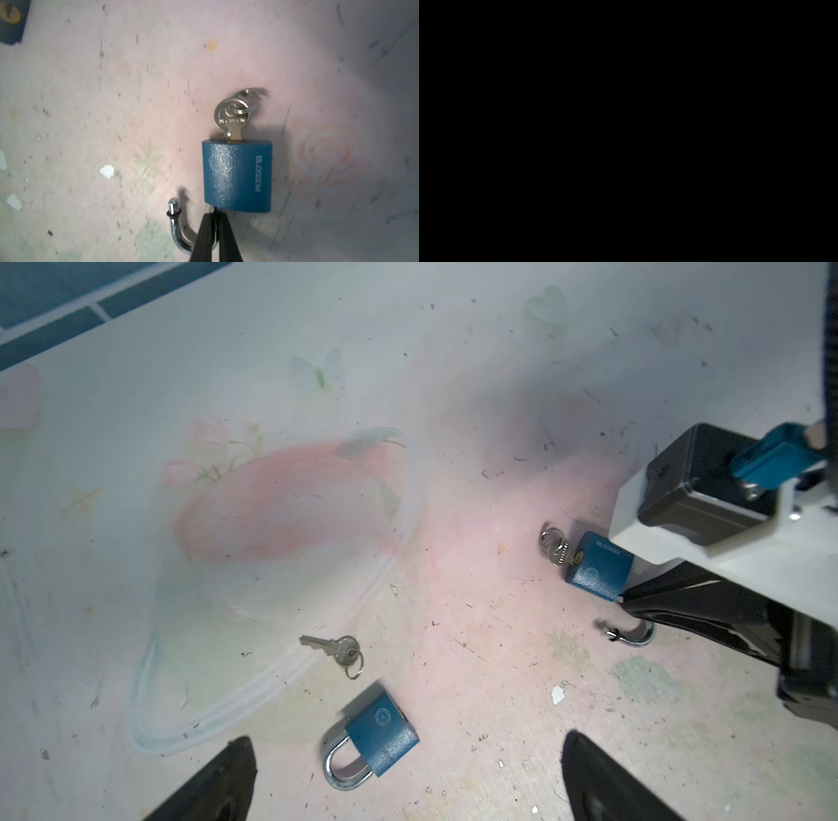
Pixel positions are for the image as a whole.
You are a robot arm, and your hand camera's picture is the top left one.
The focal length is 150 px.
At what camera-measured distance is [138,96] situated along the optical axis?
96 mm

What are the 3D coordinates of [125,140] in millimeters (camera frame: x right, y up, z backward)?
(-60, -2, -101)

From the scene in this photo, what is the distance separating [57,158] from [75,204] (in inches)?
1.38

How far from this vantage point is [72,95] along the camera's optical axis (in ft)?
0.337

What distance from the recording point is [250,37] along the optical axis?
0.272 feet

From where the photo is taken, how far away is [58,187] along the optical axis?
113mm

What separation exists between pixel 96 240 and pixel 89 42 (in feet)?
0.439

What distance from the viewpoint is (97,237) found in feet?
0.372

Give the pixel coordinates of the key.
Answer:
[232,119]

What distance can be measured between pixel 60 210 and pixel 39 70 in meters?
0.098

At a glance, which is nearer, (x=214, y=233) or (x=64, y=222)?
(x=214, y=233)

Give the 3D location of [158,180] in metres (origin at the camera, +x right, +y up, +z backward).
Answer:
(-0.037, -0.028, -0.101)

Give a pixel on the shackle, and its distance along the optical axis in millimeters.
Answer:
[179, 235], 99 millimeters

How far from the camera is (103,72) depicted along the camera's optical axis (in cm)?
9.8

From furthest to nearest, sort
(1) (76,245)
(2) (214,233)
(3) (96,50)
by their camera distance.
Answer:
(1) (76,245) > (3) (96,50) > (2) (214,233)

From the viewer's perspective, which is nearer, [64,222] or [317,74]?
[317,74]

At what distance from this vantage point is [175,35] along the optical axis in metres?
0.089

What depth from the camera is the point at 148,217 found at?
10.5 centimetres

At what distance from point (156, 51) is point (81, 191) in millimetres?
110
